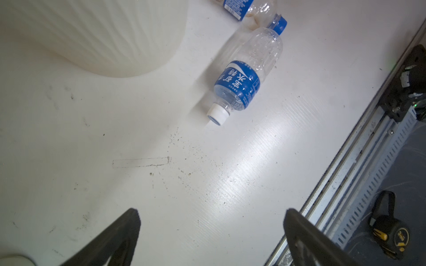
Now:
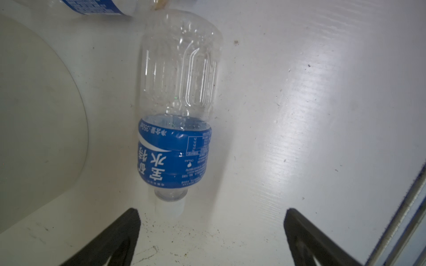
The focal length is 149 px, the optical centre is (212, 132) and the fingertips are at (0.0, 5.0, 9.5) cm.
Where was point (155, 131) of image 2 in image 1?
[246, 65]
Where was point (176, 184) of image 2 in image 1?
[240, 97]
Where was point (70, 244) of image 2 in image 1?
[86, 120]
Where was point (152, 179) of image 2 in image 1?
[233, 85]
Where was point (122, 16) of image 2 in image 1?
[237, 19]
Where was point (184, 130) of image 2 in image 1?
[256, 75]
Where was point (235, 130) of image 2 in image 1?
[259, 104]
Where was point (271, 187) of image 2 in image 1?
[263, 147]
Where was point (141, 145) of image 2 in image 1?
[233, 68]
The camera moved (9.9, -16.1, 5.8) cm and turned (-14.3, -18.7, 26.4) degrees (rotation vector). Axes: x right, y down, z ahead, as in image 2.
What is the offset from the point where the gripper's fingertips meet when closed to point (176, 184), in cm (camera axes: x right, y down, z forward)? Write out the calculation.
Same point in image 1: (240, 97)
Lens distortion: small
Corrected for the turn = (240, 97) rotated by (14.3, 18.7, -26.4) degrees = (267, 25)
Parallax in y = 25 - 184 = -159 px
Pixels from centre = 25 - 132 = -107 px
Depth = (focal length * move down - pixels from centre * move ahead) / parallax = (149 * (-16.1) - (-107) * 5.8) / (-159) = (-2398.9 - (-620.6)) / (-159) = -1778.3 / (-159) = 11.2 cm
Right of the camera ~ -2.7 cm
Down from the camera ~ 3.7 cm
From the fingertips = (right, down, depth) - fingertips = (-2.7, 3.7, 11.2) - (0.0, 5.0, 9.5) = (-2.7, -1.3, 1.7) cm
Between the fingers? no
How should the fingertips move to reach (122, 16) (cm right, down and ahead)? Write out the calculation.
Same point in image 1: (237, 19)
Lens distortion: small, but non-square pixels can throw off triangulation
Depth by eye ~ 14.8 cm
Right of the camera ~ -9.0 cm
Down from the camera ~ -10.8 cm
From the fingertips = (right, down, depth) - fingertips = (-9.0, -10.8, 14.8) - (0.0, 5.0, 9.5) = (-9.0, -15.8, 5.3) cm
Between the fingers? no
